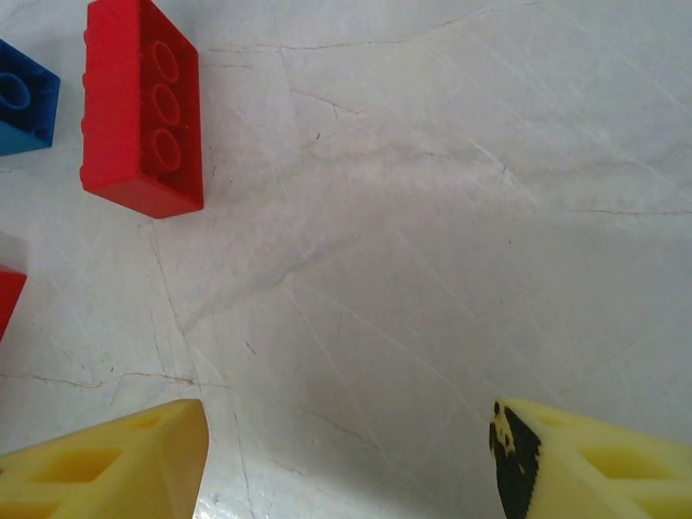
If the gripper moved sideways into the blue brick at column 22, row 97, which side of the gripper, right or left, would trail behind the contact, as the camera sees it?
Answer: right
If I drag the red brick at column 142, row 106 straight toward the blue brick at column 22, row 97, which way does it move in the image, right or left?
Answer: left
